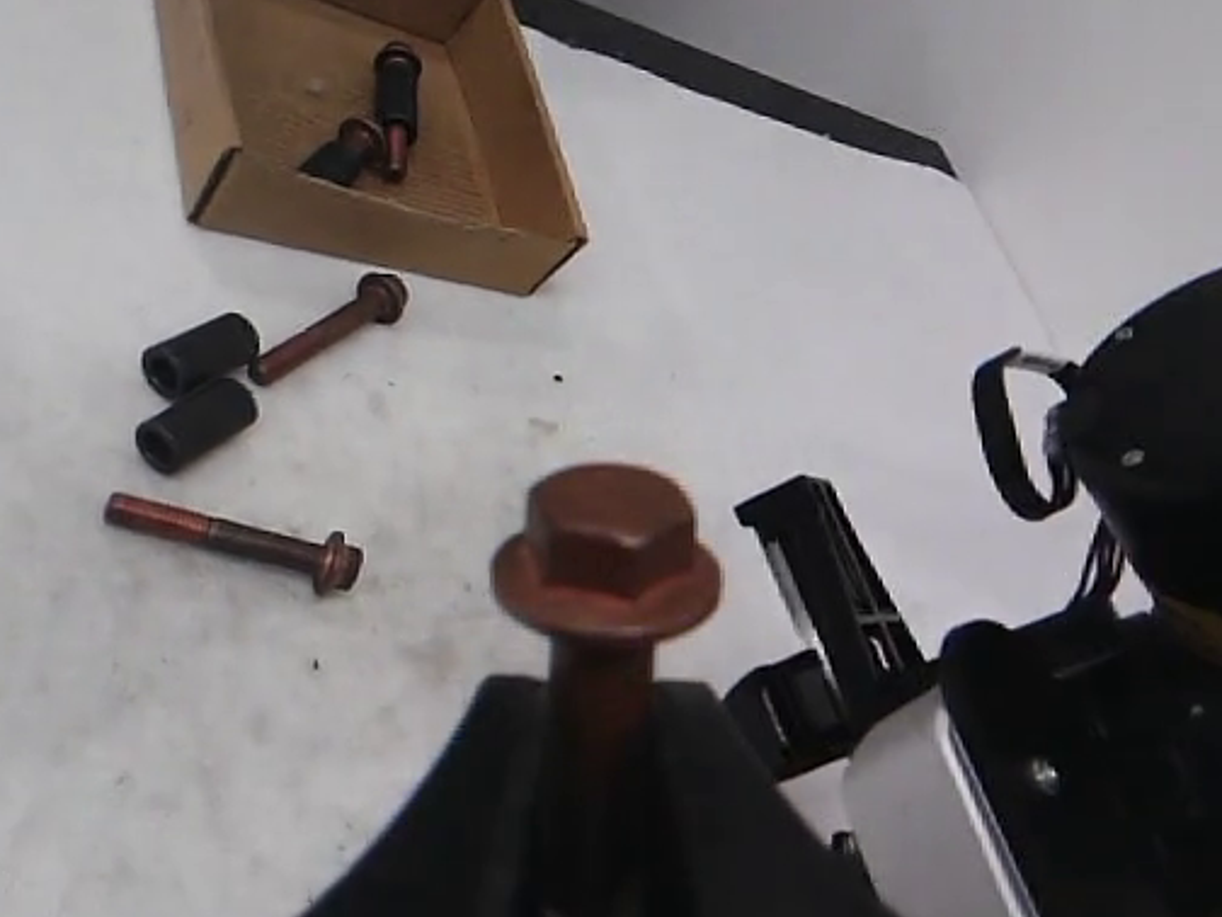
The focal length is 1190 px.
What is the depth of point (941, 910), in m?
0.16
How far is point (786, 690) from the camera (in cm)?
25.4
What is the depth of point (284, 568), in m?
0.36
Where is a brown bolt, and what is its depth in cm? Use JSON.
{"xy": [330, 561], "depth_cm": 36.1}
